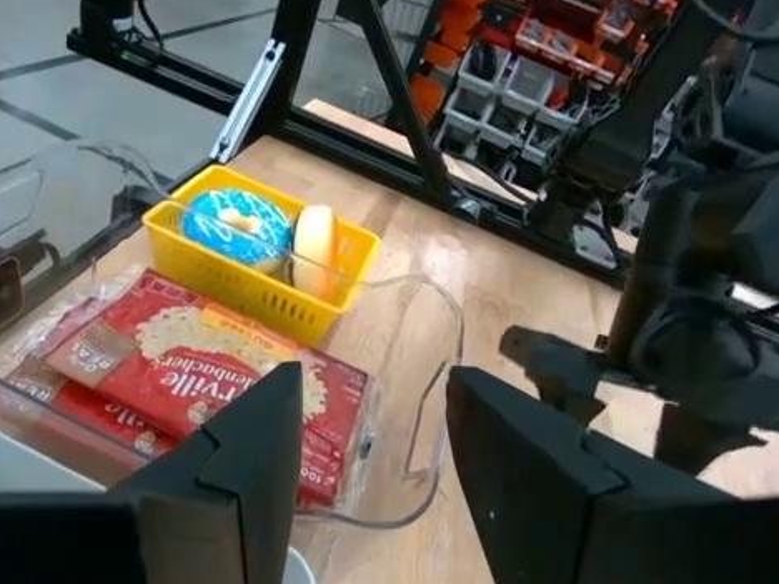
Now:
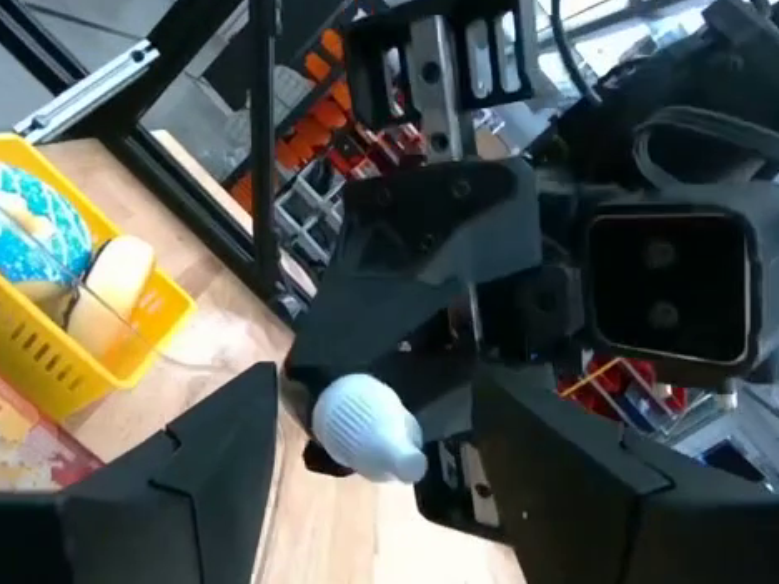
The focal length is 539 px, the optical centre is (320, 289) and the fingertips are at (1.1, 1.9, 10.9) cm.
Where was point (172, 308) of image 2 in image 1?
[362, 247]
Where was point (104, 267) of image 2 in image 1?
[301, 235]
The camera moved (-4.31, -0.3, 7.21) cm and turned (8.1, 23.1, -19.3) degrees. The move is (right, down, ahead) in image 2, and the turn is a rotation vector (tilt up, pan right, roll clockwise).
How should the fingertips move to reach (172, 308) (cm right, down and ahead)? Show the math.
Match in image 1: (362, 247)
Lens distortion: small
With the camera's turn undone = (362, 247) rotated by (-8.1, -23.1, 19.3) degrees = (141, 302)
Disparity in x = 141 − 172 = -31 px
Pixels from centre = 141 − 320 = -179 px
Depth = (focal length × move right − pixels from centre × move ahead) ÷ disparity = (539 × (-4.31) − (-179) × 7.21) ÷ (-31) = (-2323.09 − (-1290.59)) ÷ (-31) = -1032.5 ÷ (-31) = 33.3 cm
Right of the camera = (x − centre x) × depth ÷ focal length = (172 − 320) × 33.3 ÷ 539 = -9.1 cm
Down from the camera = (y − centre y) × depth ÷ focal length = (308 − 289) × 33.3 ÷ 539 = 1.2 cm
Offset = (right, down, depth) − fingertips = (-9.1, 1.2, 33.3) − (1.1, 1.9, 10.9) = (-10.2, -0.7, 22.4) cm
Is that point where the fingertips would close? no
